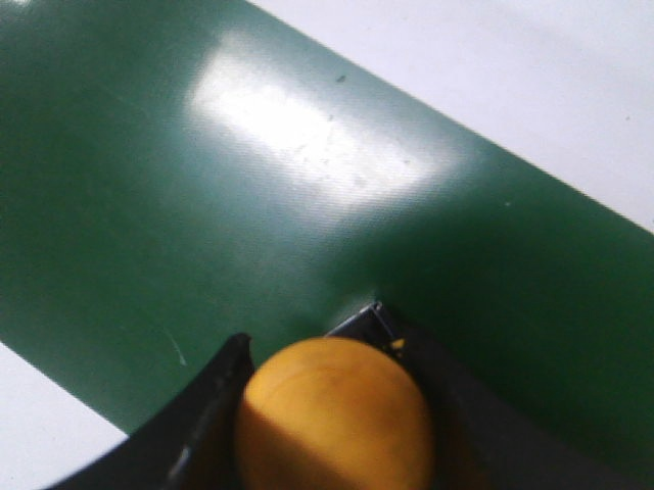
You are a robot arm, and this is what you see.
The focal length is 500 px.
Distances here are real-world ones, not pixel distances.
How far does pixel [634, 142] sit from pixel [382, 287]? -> around 5.5 inches
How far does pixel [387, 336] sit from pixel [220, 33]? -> around 4.5 inches
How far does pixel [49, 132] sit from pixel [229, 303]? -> around 3.5 inches
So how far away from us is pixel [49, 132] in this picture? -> around 7.1 inches
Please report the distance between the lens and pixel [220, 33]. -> around 6.7 inches
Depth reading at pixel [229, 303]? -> around 6.6 inches
